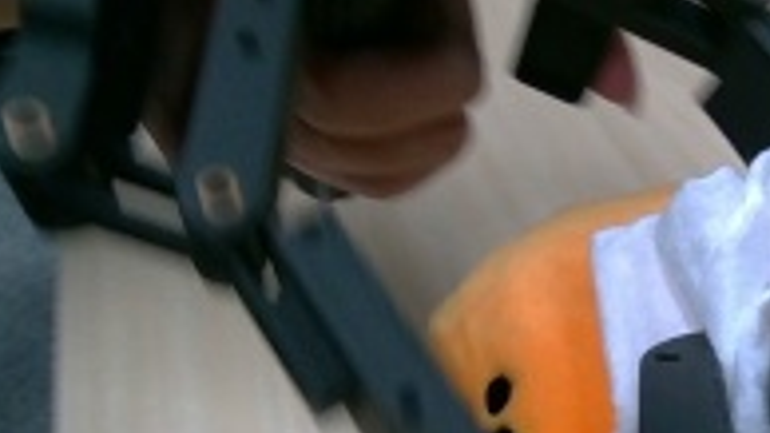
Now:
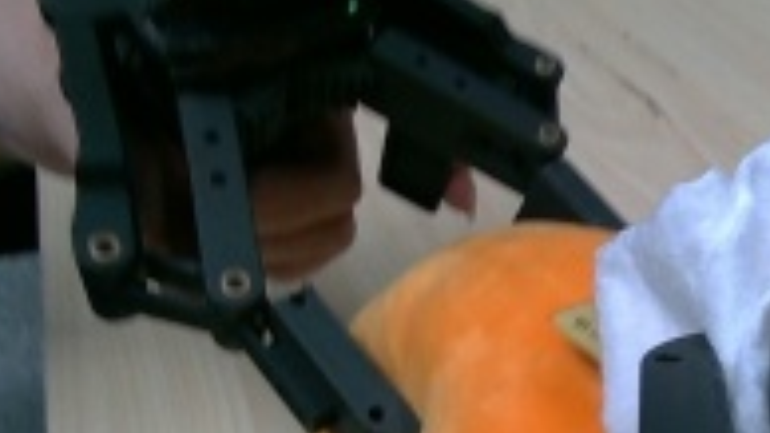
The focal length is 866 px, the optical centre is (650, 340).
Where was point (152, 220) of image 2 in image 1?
moved
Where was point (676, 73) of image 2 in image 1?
out of view
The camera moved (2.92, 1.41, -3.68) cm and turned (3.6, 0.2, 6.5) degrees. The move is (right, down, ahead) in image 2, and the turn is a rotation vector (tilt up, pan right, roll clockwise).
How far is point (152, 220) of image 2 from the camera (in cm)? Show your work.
In image 1: it moved, so can't triangulate
Estimated depth ≈ 17.9 cm
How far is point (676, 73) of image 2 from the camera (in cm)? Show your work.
In image 1: out of view, so can't triangulate
Estimated depth ≈ 42.5 cm
